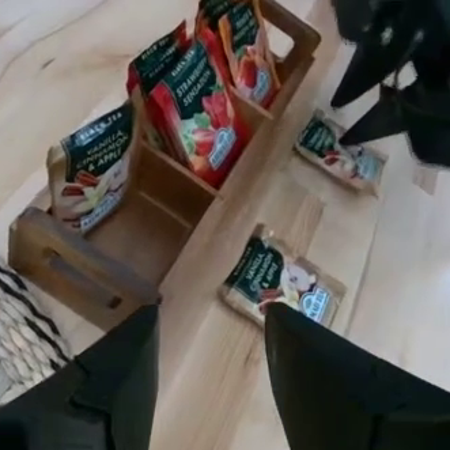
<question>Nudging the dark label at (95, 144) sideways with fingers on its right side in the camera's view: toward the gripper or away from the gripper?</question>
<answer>away from the gripper</answer>
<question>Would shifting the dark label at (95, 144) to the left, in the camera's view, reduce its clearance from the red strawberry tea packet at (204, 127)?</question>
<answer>no</answer>
